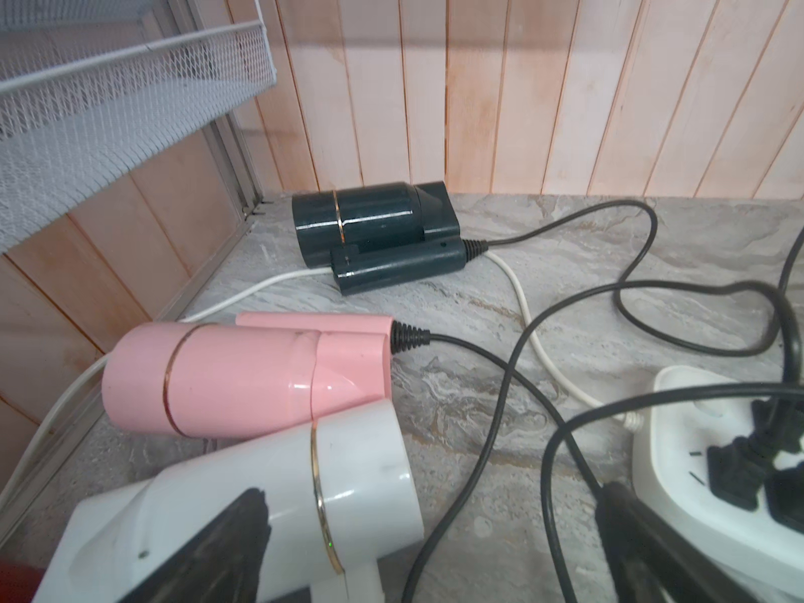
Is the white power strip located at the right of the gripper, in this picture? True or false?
true
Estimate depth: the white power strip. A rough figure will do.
Depth: 0.17 meters.
